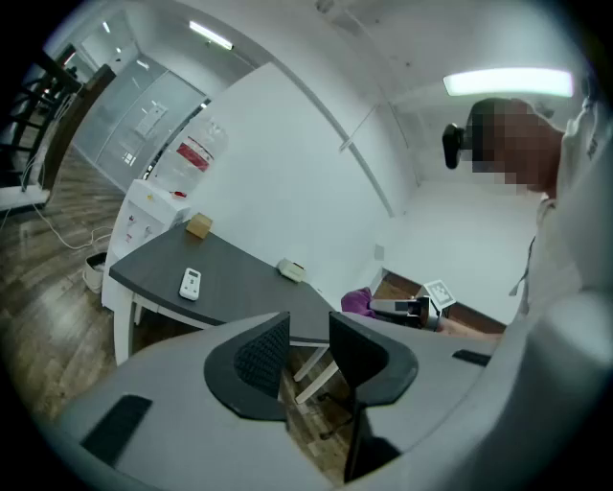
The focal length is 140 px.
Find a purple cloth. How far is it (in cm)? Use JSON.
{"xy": [356, 302], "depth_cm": 26.6}
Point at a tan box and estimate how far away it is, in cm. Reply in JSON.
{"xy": [201, 223], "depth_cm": 67.1}
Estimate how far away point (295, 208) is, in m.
1.181
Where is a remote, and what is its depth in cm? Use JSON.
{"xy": [190, 285], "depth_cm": 31.5}
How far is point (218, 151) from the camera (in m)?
0.667
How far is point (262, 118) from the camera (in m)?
0.839
